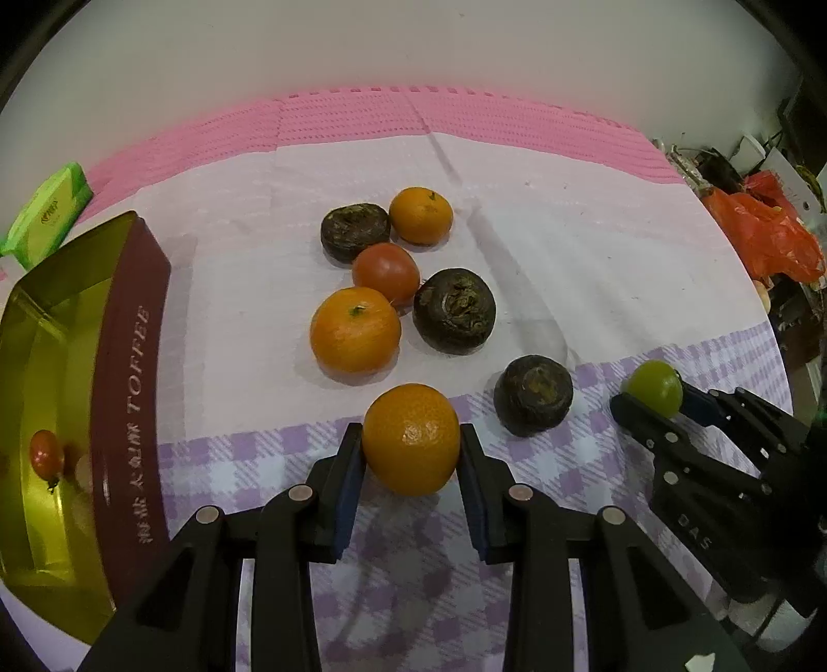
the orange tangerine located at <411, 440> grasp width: 3 cm
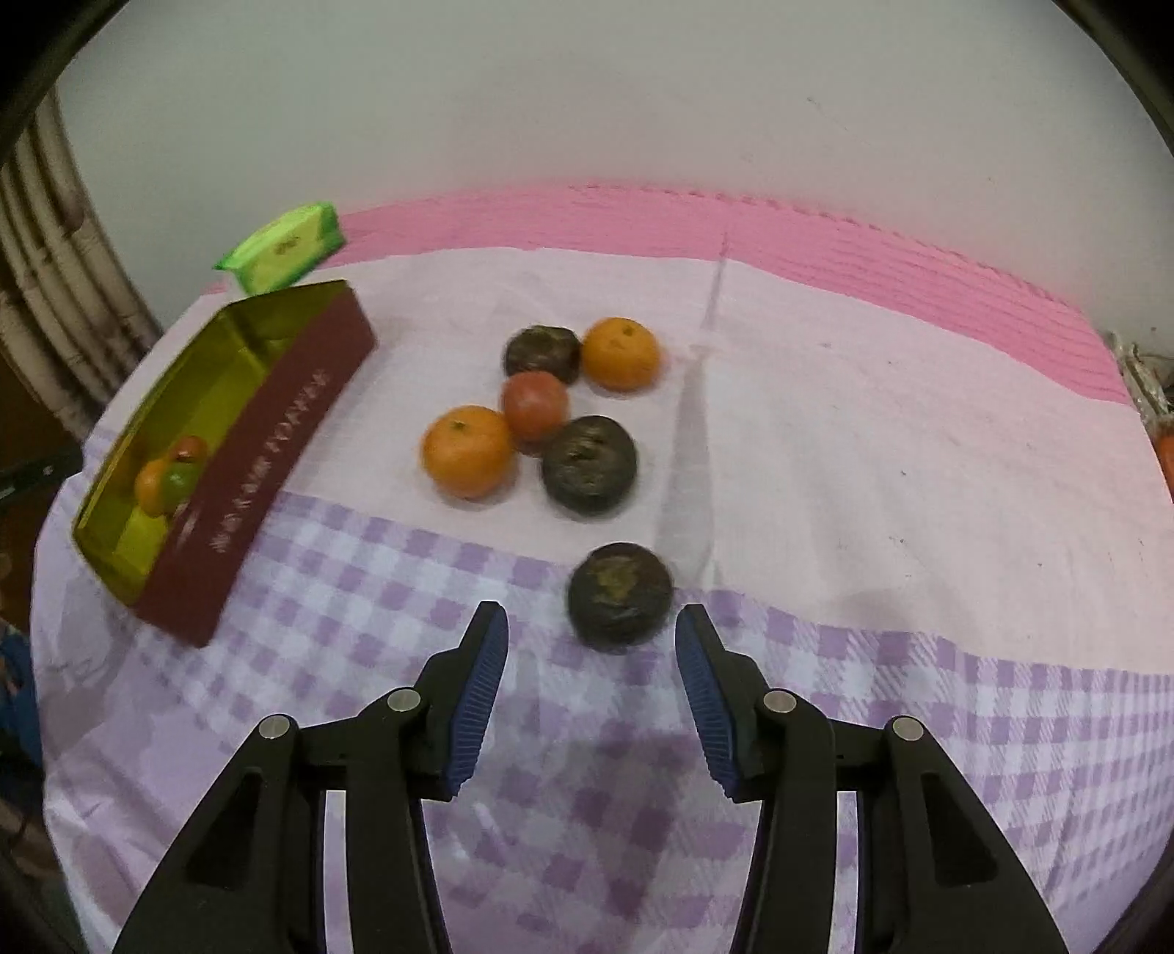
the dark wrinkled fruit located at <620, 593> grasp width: 4 cm
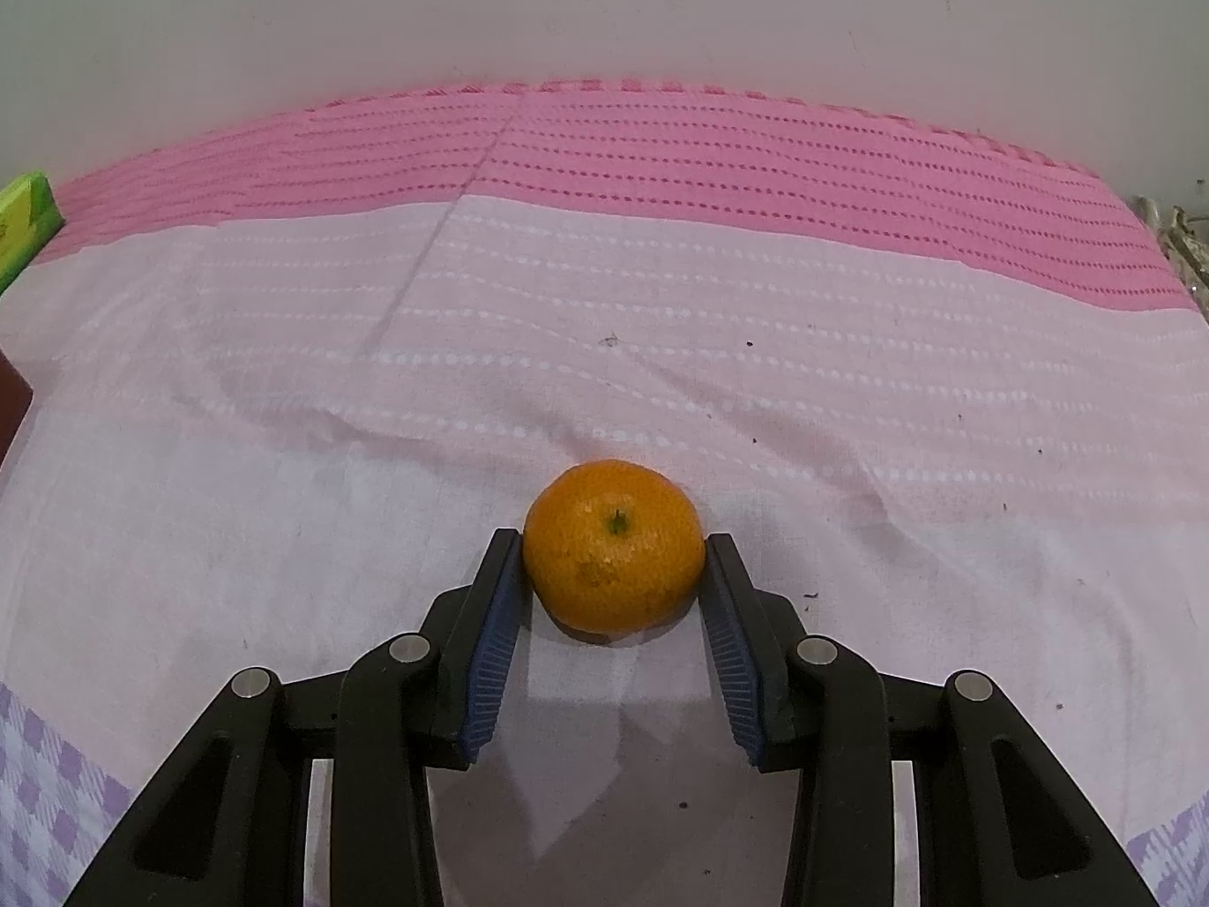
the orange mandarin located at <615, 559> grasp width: 4 cm
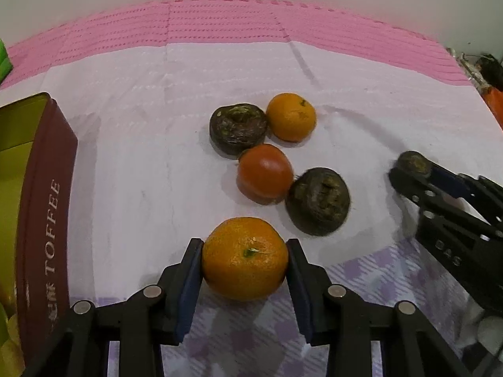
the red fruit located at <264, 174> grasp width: 4 cm
